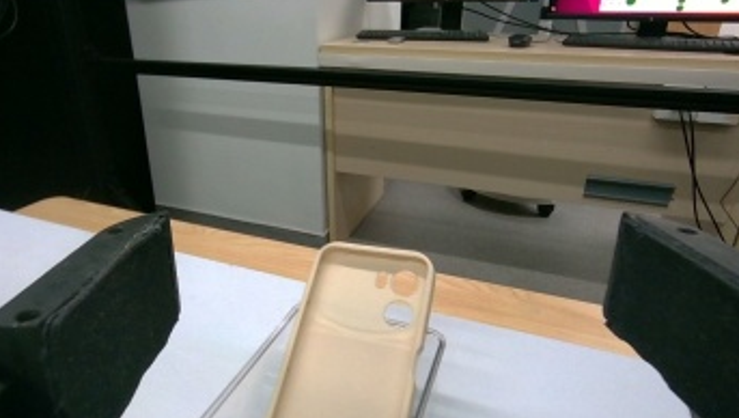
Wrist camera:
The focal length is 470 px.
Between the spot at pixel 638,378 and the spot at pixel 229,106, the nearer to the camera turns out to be the spot at pixel 638,378.
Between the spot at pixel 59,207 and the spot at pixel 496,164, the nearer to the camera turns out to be the spot at pixel 59,207.
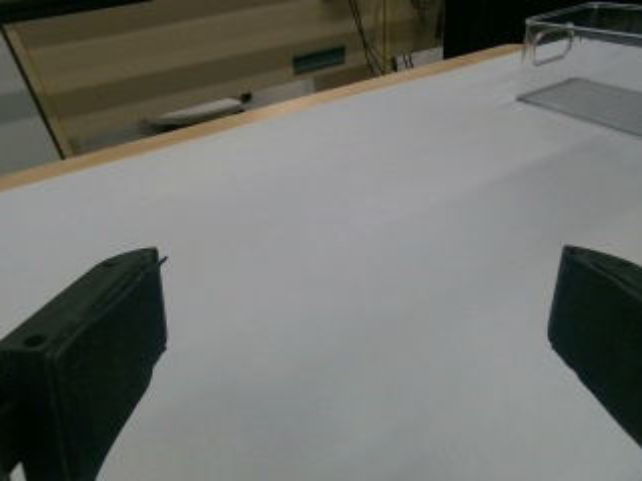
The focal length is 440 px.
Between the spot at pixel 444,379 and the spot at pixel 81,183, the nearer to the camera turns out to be the spot at pixel 444,379.
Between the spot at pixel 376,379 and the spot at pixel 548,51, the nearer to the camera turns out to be the spot at pixel 376,379.
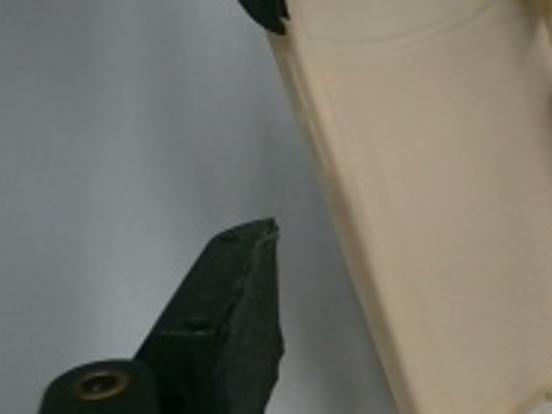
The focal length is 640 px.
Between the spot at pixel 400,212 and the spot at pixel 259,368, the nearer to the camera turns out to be the spot at pixel 259,368.
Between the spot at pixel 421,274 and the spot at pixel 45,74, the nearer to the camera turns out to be the spot at pixel 421,274.
